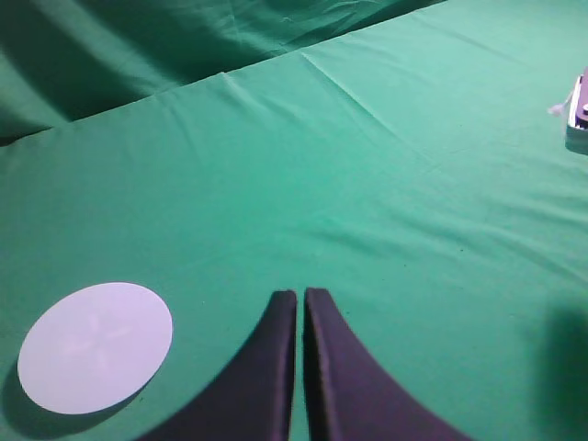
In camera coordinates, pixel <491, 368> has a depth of 33 centimeters.
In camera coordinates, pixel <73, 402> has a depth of 34 centimeters.
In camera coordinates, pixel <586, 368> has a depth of 32 centimeters.
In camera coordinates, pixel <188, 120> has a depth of 63 centimeters.
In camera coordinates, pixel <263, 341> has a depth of 9 centimeters.
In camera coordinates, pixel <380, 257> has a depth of 41 centimeters.
